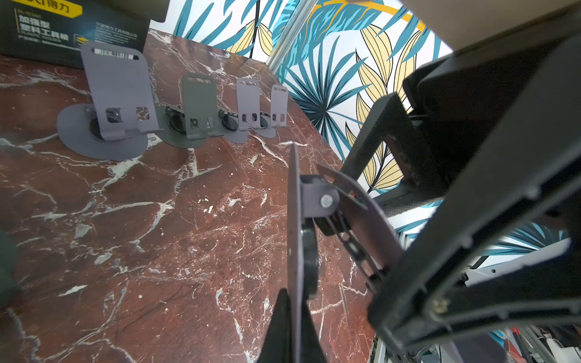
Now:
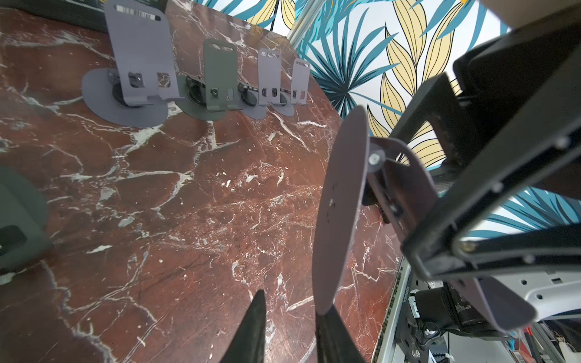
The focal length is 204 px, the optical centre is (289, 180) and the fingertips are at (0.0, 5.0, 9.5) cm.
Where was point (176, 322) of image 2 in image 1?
[157, 361]
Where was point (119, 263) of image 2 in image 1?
[94, 303]
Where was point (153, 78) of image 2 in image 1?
[131, 112]
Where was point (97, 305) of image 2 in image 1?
[69, 352]
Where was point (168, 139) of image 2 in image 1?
[148, 169]
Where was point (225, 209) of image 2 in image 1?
[208, 235]
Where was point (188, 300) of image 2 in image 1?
[169, 335]
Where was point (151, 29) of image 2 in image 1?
[129, 68]
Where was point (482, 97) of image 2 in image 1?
[433, 117]
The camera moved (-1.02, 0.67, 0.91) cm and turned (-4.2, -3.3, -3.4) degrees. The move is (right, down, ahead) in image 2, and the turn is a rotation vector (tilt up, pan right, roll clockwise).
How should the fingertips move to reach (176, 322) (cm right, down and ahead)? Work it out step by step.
Match in image 1: (157, 361)
Lens distortion: small
With the camera's turn undone = (157, 361) rotated by (4.2, 3.3, 3.4) degrees = (171, 323)
Parallax in x = 171 - 176 = -5 px, too small to triangulate
Depth by eye ≈ 18.2 cm
Right of the camera ≈ -10.2 cm
Down from the camera ≈ 11.9 cm
From the fingertips = (right, down, depth) - fingertips = (-10.2, 11.9, 18.2) - (0.0, 5.0, 9.5) = (-10.2, 6.9, 8.7) cm
Would the fingertips close on that exact spot? no
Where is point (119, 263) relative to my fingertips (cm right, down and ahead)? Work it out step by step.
Match in image 1: (94, 303)
Lens distortion: small
With the camera's turn undone = (94, 303) rotated by (4.2, 3.3, 3.4) degrees = (116, 268)
Parallax in y = 268 - 263 = 5 px, too small to triangulate
Depth by eye ≈ 17.8 cm
Right of the camera ≈ -14.9 cm
Down from the camera ≈ 6.7 cm
From the fingertips = (right, down, depth) - fingertips = (-14.9, 6.7, 17.8) - (0.0, 5.0, 9.5) = (-14.9, 1.7, 8.3) cm
Would the fingertips close on that exact spot? no
